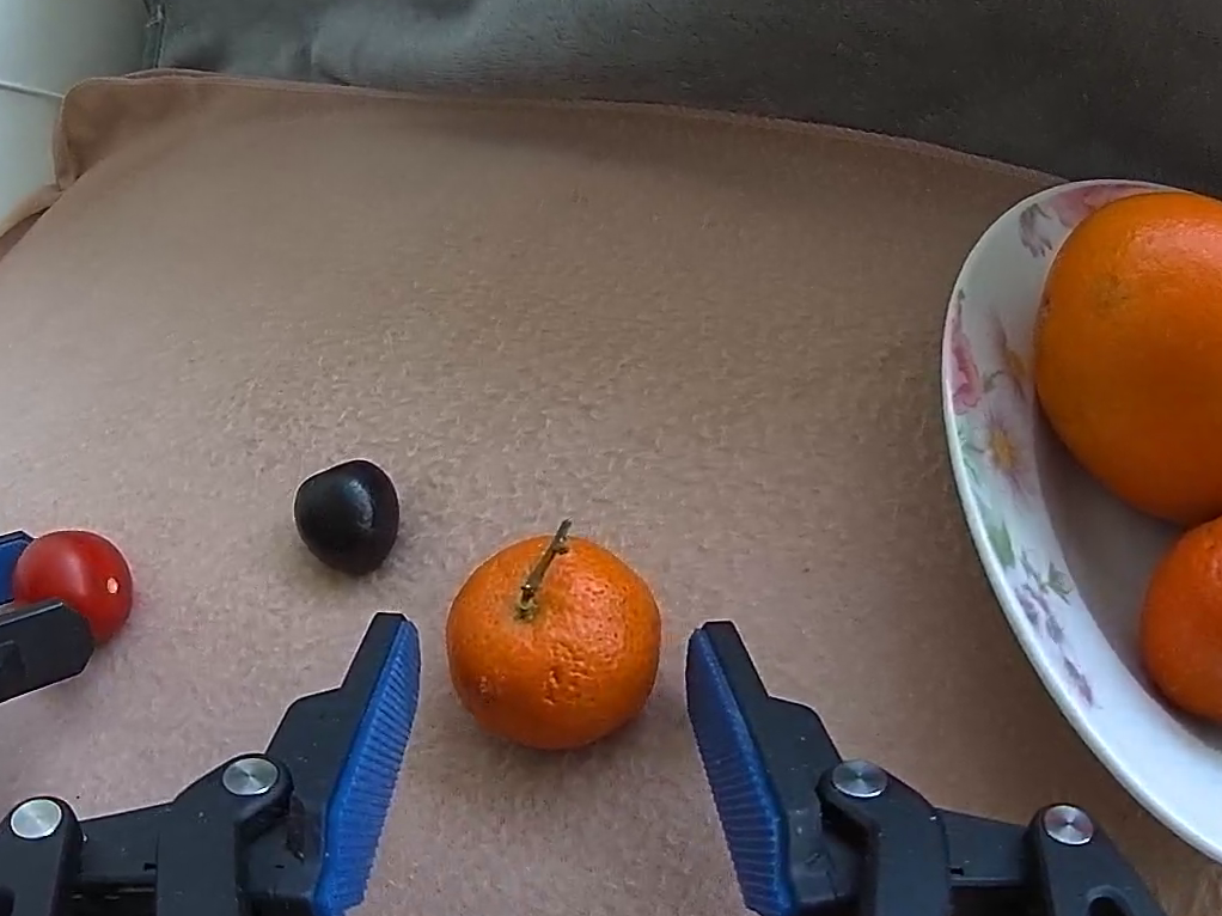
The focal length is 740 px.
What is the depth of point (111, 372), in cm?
21.9
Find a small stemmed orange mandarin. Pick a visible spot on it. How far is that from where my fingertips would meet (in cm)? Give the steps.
Where the fingertips would meet: at (550, 652), depth ≈ 12.9 cm
Small stemmed orange mandarin: at (554, 643), depth ≈ 11.0 cm
Forward = object depth − fingertip depth = 11.0 − 12.9 = -1.9 cm
Right of the fingertips ≈ 0.0 cm
Down from the fingertips ≈ -0.7 cm
Total distance = √(forward² + right² + down²) = √((-1.9)² + 0.0² + (-0.7)²) = 2.0 cm
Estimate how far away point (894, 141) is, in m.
0.189
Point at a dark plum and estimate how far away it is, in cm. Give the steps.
Position in the image: (347, 518)
Edge pixels: (335, 466), (363, 576)
Size in pixels = √((363 − 335)² + (576 − 466)²) = 114 px
Real size ≈ 2.4 cm
Depth = focal length × real size / size in pixels = 740 × 2.4 / 114 = 15.6 cm
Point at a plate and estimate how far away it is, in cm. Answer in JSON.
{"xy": [990, 462], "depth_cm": 11.5}
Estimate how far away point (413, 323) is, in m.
0.200
